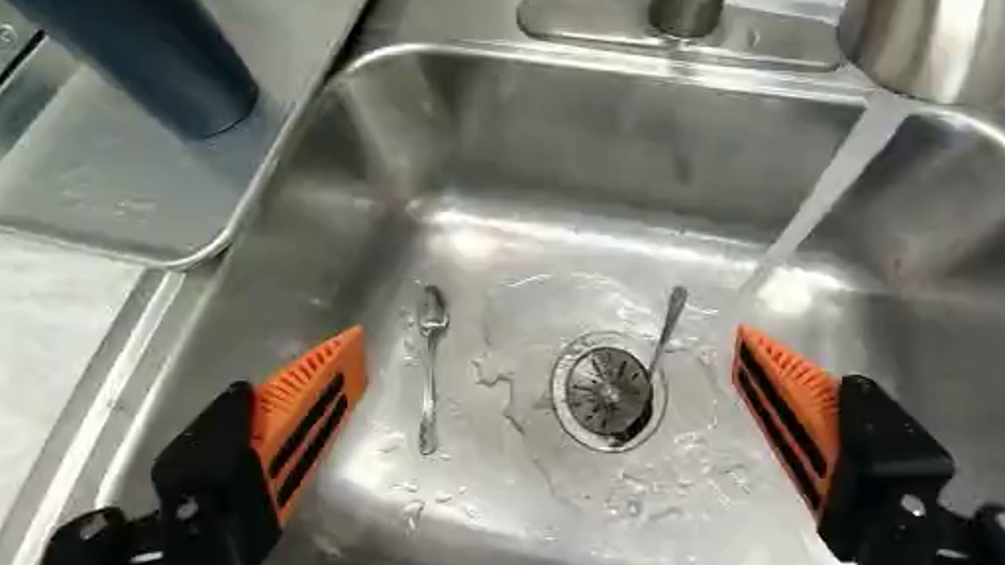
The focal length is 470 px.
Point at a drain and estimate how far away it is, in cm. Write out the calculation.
Pixel: (609, 399)
Opposite edges: (564, 355), (644, 435)
Apparent size = √((644 − 564)² + (435 − 355)²) = 113 px
Actual size ≈ 10.6 cm
Distance from the camera = focal length × actual size / apparent size = 470 × 10.6 / 113 = 44.1 cm
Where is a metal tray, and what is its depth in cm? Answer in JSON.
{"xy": [59, 161], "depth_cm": 31.7}
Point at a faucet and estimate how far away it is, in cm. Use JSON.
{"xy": [941, 16], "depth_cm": 12.5}
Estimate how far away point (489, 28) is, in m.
0.38
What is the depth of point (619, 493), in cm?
41.9
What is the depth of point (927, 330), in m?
0.40
